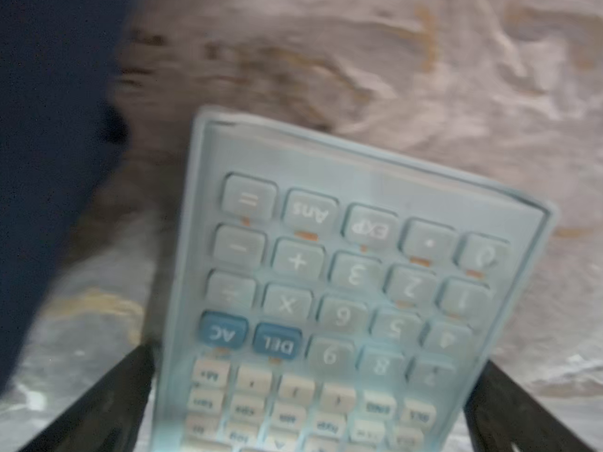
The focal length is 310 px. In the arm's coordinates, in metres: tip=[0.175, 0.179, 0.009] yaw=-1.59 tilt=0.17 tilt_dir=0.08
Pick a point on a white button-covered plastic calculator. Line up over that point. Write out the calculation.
White button-covered plastic calculator: at (357, 256)
Spot straight below the gripper: (299, 364)
Offset right in the picture ≈ 0.013 m
Offset up in the picture ≈ 0.041 m
Picture right, in the arm's axes = (cos(yaw), sin(yaw)) = (cos(-1.59), sin(-1.59)) = (-0.019, -1.000)
Picture up, in the arm's axes = (-sin(yaw), cos(yaw)) = (1.000, -0.019)
Move = offset right × picture right + offset up × picture up = 0.013 × (-0.019, -1.000) + 0.041 × (1.000, -0.019) = (0.041, -0.014) m
New position = tip + move = (0.175, 0.179) + (0.041, -0.014) = (0.216, 0.165) m
Length of the move = √(0.041² + (-0.014)²) = 0.043 m
Lined up before the move (within 0.02 m)? 0.043 ≥ 0.02, so no
